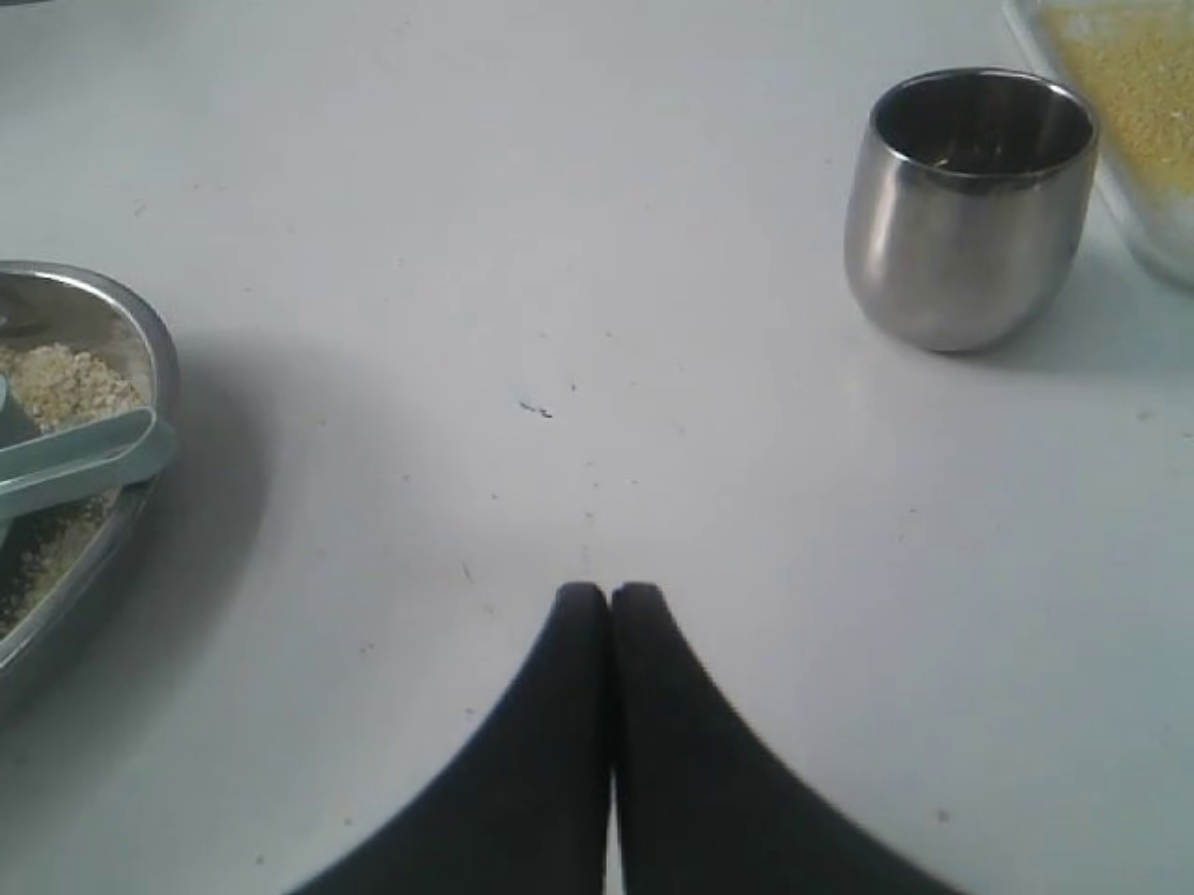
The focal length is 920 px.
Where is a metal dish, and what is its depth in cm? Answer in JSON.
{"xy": [51, 302], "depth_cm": 34.2}
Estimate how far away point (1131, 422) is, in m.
0.298
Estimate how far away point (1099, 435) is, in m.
0.295
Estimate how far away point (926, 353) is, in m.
0.328
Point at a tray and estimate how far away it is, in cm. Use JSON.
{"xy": [1153, 215], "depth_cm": 36.7}
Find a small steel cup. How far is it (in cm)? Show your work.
Position in the image: (976, 159)
Endpoints: (937, 349), (997, 70)
Size in pixels = √((997 - 937)² + (349 - 70)²) = 285 px
True size ≈ 9.5 cm
Depth = focal length · true size / size in pixels = 920 · 9.5 / 285 = 30.7 cm
